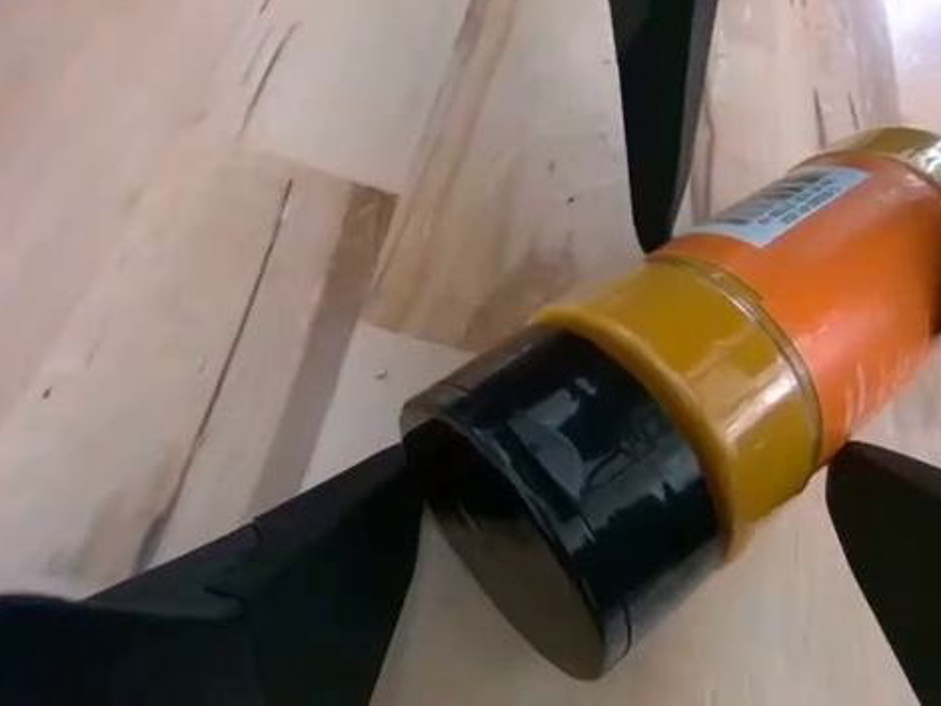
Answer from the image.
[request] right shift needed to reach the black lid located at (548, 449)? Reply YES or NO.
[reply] NO
